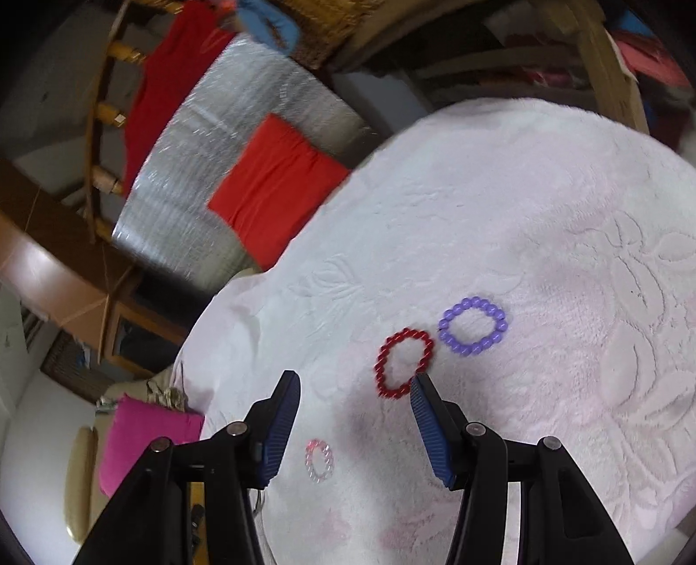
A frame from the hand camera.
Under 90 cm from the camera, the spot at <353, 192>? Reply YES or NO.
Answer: YES.
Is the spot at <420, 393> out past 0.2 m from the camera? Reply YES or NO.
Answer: NO.
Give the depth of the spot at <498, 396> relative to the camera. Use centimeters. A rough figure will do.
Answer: Maybe 16 cm.
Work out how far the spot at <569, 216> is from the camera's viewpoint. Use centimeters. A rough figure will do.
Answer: I'd estimate 17 cm.
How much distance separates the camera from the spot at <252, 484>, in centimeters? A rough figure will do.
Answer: Approximately 6 cm.
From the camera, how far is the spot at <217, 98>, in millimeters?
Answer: 690 mm from the camera.
